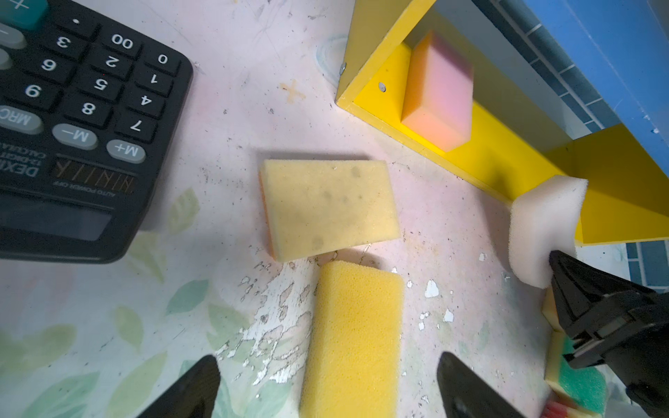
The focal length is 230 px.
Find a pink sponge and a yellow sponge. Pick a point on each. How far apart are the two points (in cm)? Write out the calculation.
Pink sponge: at (437, 98), depth ≈ 23.3 cm
Yellow sponge: at (356, 336), depth ≈ 17.5 cm
Offset across the image ≈ 21.5 cm
Depth offset = 23.3 - 17.5 = 5.8 cm
Distance = √(offset across the image² + depth offset²) = √(21.5² + 5.8²) = 22.3 cm
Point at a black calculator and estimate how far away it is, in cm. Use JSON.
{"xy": [72, 108], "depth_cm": 12.5}
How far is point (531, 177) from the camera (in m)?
0.356
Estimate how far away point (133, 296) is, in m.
0.143
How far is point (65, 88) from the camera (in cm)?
12.7
